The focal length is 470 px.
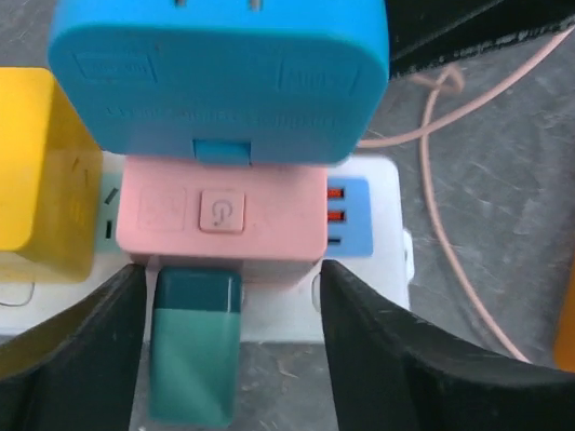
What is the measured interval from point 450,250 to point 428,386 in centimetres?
17.0

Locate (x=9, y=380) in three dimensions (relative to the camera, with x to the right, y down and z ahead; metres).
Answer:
(-0.037, 0.022, 0.059)

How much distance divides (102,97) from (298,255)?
0.062m

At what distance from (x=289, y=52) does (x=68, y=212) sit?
0.358ft

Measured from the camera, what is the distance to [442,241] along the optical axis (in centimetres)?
22.8

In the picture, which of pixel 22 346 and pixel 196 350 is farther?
pixel 196 350

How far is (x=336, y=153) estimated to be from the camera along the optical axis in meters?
0.113

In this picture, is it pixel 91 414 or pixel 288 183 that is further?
pixel 288 183

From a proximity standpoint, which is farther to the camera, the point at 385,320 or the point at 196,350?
the point at 196,350

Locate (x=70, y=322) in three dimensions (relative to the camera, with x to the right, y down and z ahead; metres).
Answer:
(-0.045, 0.022, 0.092)

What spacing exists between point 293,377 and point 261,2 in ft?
0.540

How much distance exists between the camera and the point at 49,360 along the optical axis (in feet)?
0.237

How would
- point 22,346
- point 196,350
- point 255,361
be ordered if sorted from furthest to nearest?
point 255,361 > point 196,350 > point 22,346

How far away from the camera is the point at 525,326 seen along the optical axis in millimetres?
220

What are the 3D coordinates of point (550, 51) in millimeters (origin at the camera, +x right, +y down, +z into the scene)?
(141, -89, 266)

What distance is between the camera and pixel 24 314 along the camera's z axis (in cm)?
17.0

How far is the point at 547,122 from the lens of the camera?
0.829 feet

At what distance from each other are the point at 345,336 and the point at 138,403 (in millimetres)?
121

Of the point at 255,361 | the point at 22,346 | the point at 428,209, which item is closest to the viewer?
the point at 22,346

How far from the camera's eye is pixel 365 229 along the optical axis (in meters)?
0.191

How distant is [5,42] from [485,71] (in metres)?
0.258

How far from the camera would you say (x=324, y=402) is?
20.2 centimetres

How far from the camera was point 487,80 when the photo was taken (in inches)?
10.11
